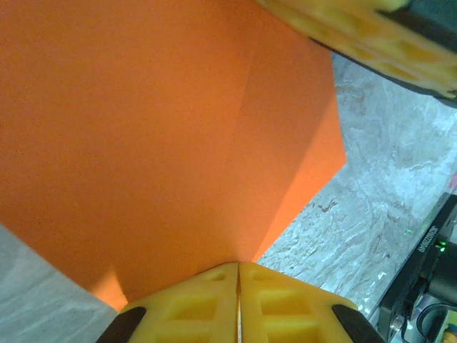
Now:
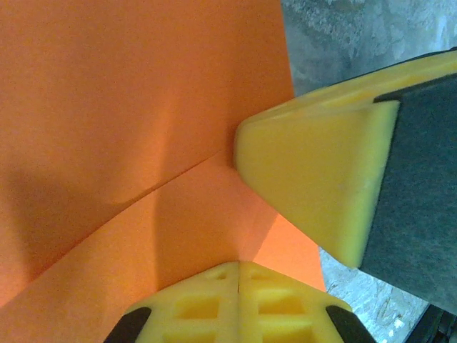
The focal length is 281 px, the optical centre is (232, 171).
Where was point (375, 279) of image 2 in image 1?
[371, 208]
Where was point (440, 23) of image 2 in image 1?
out of view
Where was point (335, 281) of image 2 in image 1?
[335, 199]
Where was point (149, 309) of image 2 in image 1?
on the gripper
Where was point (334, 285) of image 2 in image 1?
[334, 203]
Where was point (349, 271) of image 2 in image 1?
[349, 191]
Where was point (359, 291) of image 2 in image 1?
[356, 218]
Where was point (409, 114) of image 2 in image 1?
out of view
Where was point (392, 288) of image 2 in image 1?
[385, 223]
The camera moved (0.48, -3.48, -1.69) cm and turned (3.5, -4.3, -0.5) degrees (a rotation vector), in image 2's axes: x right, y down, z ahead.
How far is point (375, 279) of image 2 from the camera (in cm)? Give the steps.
Match in image 1: (371, 208)
Lens distortion: small
Without the rotation = (371, 208) rotated by (-3.5, 4.3, 0.5) degrees = (400, 229)
Parallax in y = 229 − 279 = -50 px
Pixels from centre = 229 − 171 = 58 px
Depth = (focal length × move down − pixels from centre × move ahead) / parallax = (281 × (-3.48) − 58 × (-1.69)) / (-50) = (-977.88 − (-98.02)) / (-50) = -879.86 / (-50) = 17.6 cm
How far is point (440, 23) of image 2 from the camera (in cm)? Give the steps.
Match in image 1: out of view, so can't triangulate
Depth by eye ≈ 14.6 cm
